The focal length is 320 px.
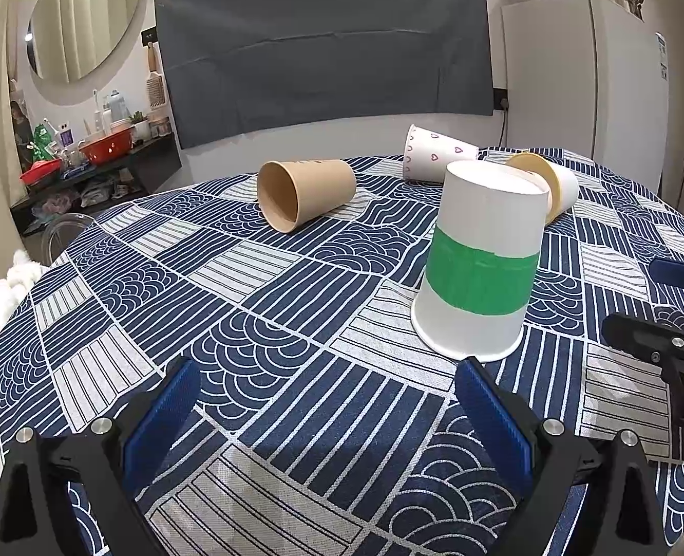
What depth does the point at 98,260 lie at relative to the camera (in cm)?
29.3

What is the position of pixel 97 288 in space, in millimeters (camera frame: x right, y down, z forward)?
(-241, 12, 245)

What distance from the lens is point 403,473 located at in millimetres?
114

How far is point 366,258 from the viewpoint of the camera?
24.9 centimetres

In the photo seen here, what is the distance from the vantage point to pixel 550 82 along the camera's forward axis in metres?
0.71

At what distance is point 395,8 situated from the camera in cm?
75.0

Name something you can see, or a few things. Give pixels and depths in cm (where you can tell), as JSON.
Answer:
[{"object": "cluttered shelf", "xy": [90, 162]}, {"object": "oval mirror", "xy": [86, 19]}, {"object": "round table", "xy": [245, 265], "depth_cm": 25.8}, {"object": "white fridge", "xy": [584, 86]}, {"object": "grey covered panel", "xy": [321, 39], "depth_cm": 79.5}, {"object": "green-banded cup", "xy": [478, 259], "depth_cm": 13.3}]

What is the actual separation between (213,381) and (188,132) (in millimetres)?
1036

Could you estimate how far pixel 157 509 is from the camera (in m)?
0.10

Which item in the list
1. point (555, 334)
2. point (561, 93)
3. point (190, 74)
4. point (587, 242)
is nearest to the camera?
point (555, 334)

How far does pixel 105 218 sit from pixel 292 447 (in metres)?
0.50

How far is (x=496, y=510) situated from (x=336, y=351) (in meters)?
0.12

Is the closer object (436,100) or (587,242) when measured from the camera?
(587,242)

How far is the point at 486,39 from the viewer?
826 mm

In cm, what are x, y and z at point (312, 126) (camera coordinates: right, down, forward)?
(-9.2, -50.4, 96.4)

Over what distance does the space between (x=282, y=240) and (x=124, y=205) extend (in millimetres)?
362

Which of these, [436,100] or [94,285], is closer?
[94,285]

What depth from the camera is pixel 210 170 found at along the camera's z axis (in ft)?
3.30
